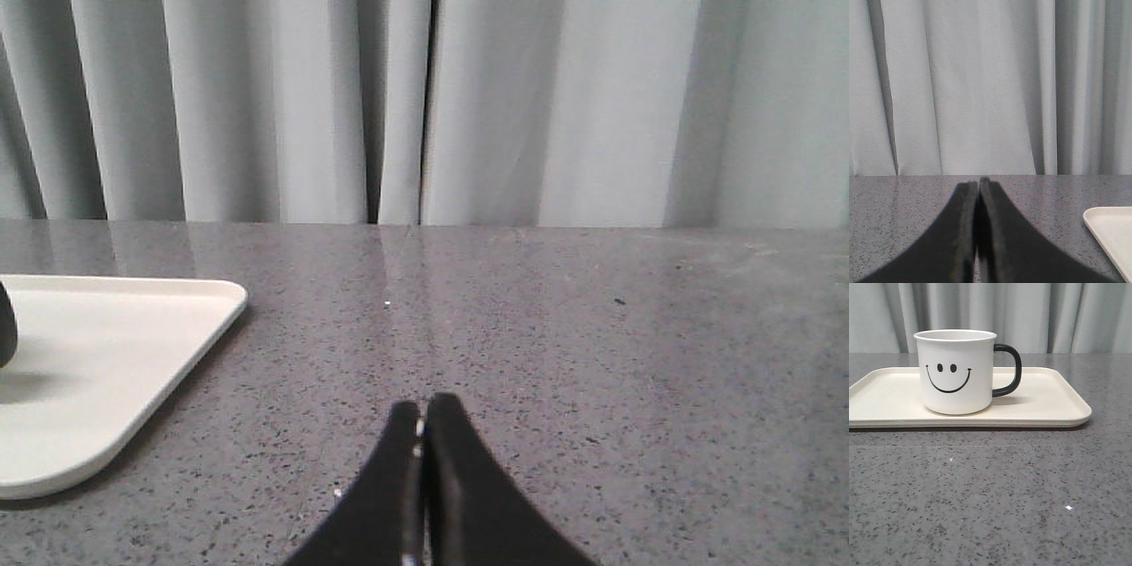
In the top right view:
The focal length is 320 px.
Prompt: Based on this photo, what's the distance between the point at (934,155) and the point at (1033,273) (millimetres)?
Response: 589

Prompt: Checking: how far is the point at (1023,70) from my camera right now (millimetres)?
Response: 631

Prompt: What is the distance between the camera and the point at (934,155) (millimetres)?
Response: 641

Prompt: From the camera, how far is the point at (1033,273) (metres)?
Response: 0.064

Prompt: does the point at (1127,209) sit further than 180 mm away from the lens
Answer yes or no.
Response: yes

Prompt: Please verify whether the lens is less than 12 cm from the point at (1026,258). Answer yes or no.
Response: yes

